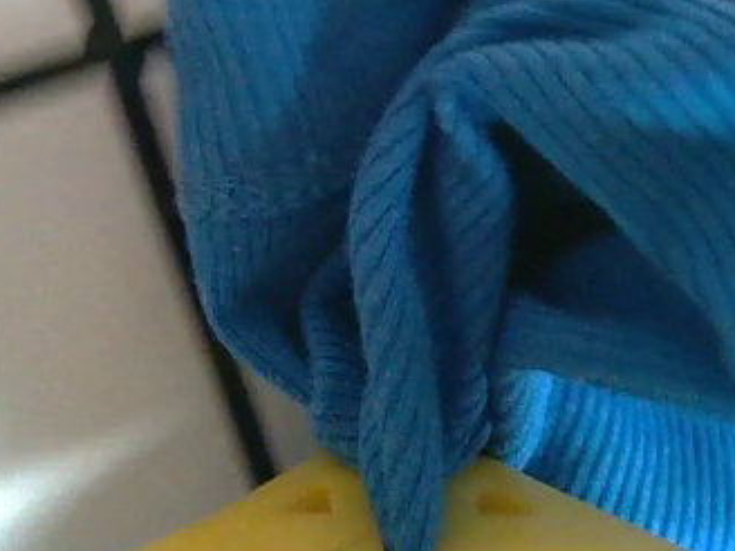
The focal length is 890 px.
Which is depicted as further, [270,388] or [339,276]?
[270,388]

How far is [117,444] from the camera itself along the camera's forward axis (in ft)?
0.343

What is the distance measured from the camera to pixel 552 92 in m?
0.076

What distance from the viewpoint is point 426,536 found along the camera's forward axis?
76 millimetres

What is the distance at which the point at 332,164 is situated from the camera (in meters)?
0.090

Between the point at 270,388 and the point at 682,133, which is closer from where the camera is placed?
the point at 682,133

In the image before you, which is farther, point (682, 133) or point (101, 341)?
point (101, 341)

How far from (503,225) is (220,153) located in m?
0.029

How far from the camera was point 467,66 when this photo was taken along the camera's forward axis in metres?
0.078

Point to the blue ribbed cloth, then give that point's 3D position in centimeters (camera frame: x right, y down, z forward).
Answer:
(673, 180), at (2.6, -0.8, 7.3)

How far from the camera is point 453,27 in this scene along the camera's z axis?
95mm

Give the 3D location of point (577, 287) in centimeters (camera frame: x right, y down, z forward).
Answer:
(2.0, 0.1, 8.4)

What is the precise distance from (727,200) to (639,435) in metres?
0.034

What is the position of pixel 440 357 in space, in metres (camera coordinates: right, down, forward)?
(0.007, 0.007, 0.082)

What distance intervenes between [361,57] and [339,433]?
3.8cm

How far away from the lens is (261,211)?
3.49 inches

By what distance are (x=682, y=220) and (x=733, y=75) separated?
0.013 meters

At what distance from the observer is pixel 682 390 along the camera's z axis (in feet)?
0.255
